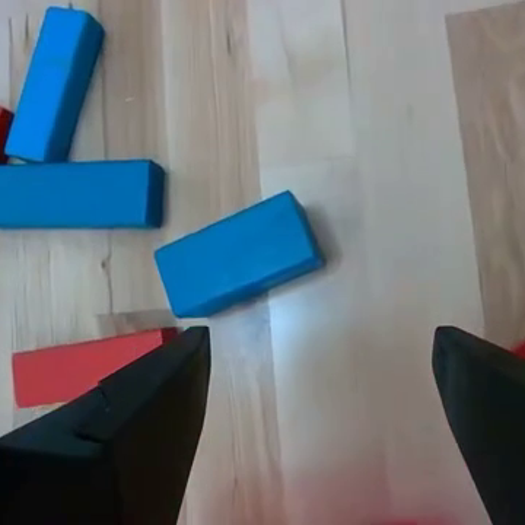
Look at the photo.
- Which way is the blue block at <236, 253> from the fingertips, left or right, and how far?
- left 2.7 cm
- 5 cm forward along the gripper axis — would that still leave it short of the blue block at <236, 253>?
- yes
